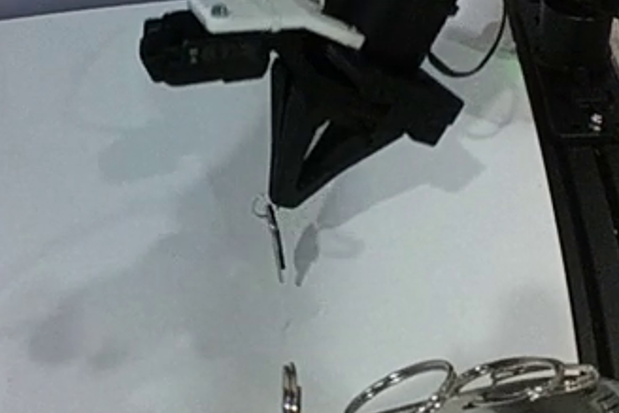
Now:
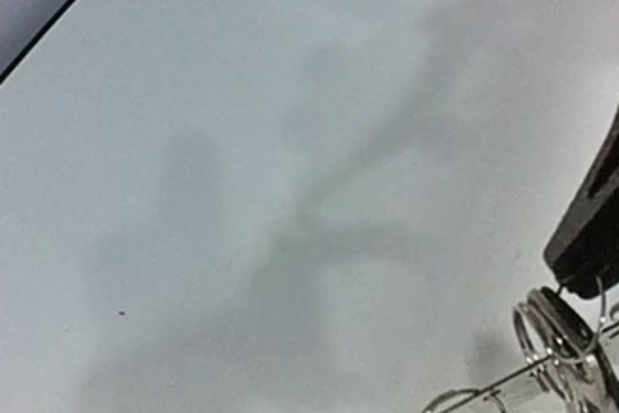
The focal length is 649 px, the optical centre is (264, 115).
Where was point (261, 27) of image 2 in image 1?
[18, 149]
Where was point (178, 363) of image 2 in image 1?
out of view
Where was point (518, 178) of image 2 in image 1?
[278, 248]
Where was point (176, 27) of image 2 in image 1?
out of view
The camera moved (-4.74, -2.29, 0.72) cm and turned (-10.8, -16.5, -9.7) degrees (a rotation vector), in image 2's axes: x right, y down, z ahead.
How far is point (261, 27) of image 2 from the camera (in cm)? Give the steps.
In image 1: (18, 149)
Lens distortion: too large to triangulate
Depth by eye ≈ 59.6 cm
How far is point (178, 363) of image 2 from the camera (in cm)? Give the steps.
In image 1: out of view, so can't triangulate
Depth by eye ≈ 39.1 cm
